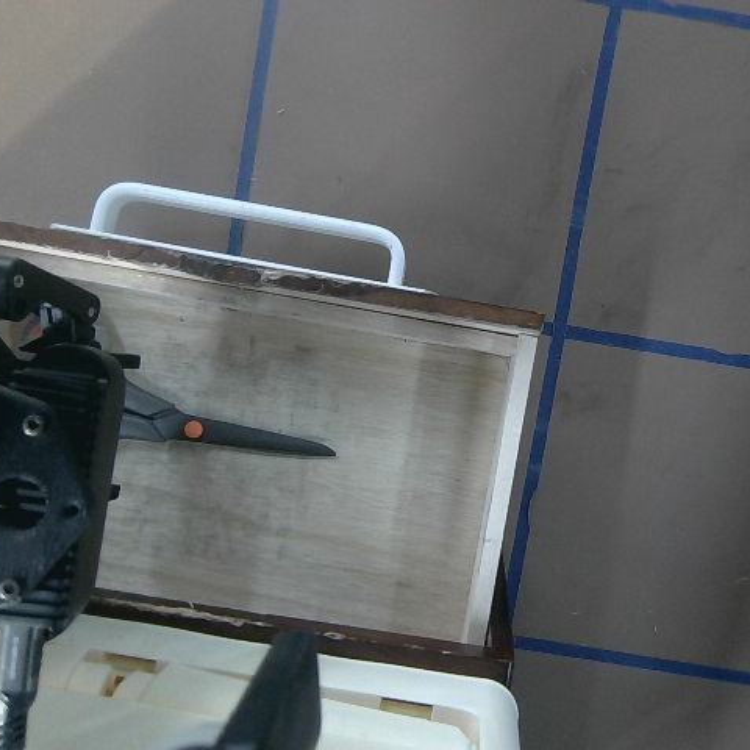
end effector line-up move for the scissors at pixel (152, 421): Left by 19.8 cm and up by 0.8 cm.
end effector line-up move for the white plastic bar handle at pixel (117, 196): Left by 20.3 cm and up by 13.0 cm.
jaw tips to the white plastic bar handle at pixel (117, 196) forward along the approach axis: 23.1 cm.
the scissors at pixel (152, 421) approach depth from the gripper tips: 24.7 cm.
